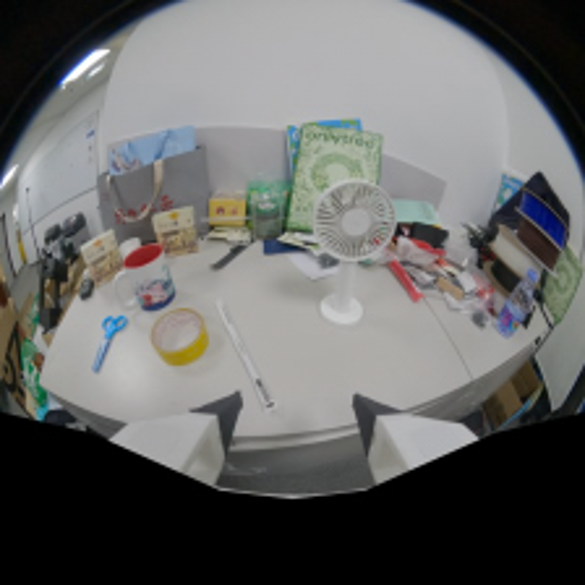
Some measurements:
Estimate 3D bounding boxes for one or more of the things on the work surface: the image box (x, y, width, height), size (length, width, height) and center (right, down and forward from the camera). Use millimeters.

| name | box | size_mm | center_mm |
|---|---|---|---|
| yellow tape roll | [151, 308, 58, 58] | [95, 88, 32] | [-167, 63, 297] |

